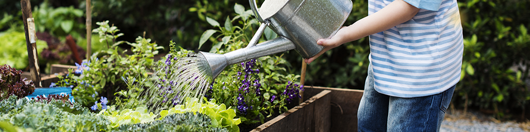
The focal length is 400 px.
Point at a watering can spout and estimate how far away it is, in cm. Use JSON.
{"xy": [246, 54], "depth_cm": 112.8}
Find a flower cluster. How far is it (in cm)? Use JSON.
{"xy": [247, 84], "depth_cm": 137.2}
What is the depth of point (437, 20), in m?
1.116
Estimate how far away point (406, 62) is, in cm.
115.6
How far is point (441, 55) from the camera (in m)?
1.129
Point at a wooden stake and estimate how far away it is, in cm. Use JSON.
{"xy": [302, 79], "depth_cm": 161.9}
